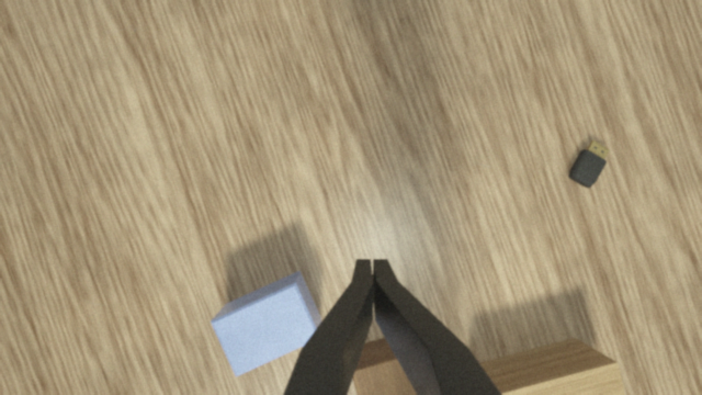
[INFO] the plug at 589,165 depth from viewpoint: 33.2 centimetres
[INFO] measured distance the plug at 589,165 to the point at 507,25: 11.8 centimetres
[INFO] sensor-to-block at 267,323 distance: 28.4 centimetres
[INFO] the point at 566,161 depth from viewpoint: 34.2 centimetres
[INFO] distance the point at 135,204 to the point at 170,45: 11.5 centimetres
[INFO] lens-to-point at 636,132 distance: 34.4 centimetres
